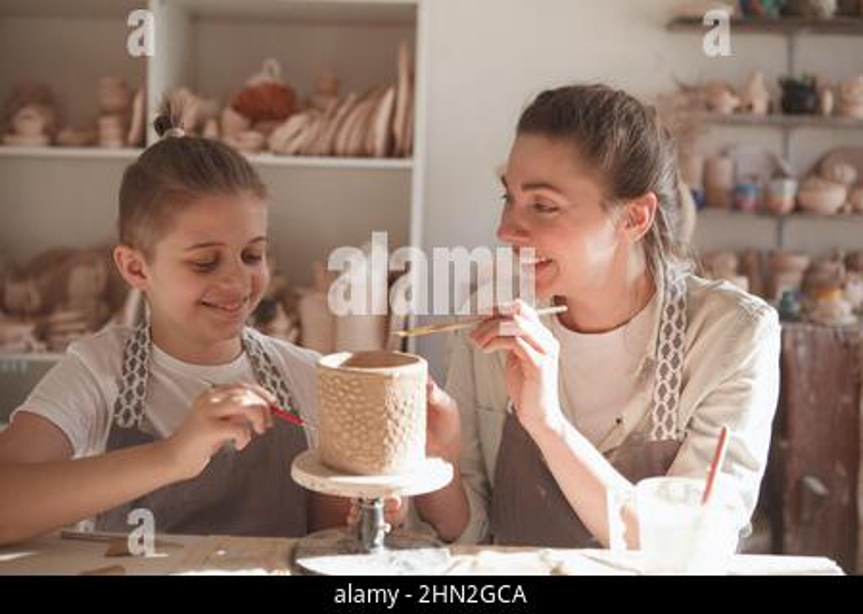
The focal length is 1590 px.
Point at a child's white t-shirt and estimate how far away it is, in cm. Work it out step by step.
Pixel: (165, 386)
Edge pixels: (16, 409), (311, 375)
Size in pixels = √((311 − 16)² + (409 − 375)²) = 297 px
Actual size ≈ 33.4 cm
Depth = focal length × actual size / size in pixels = 1590 × 33.4 / 297 = 178.8 cm
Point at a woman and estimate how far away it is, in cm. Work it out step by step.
Pixel: (605, 342)
Edge pixels: (566, 545), (631, 96)
Size in pixels = √((631 − 566)² + (545 − 96)²) = 454 px
Actual size ≈ 51.5 cm
Depth = focal length × actual size / size in pixels = 1590 × 51.5 / 454 = 180.4 cm
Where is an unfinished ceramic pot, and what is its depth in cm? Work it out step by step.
Pixel: (373, 411)
Edge pixels: (371, 352), (373, 474)
Size in pixels = √((373 − 371)² + (474 − 352)²) = 122 px
Actual size ≈ 11.1 cm
Depth = focal length × actual size / size in pixels = 1590 × 11.1 / 122 = 144.7 cm
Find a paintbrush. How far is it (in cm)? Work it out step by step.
Pixel: (463, 325)
Edge pixels: (394, 332), (564, 307)
Size in pixels = √((564 − 394)² + (332 − 307)²) = 172 px
Actual size ≈ 17.1 cm
Depth = focal length × actual size / size in pixels = 1590 × 17.1 / 172 = 158.1 cm
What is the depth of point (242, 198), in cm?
179.3
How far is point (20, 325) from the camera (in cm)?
277.7
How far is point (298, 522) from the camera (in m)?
1.771
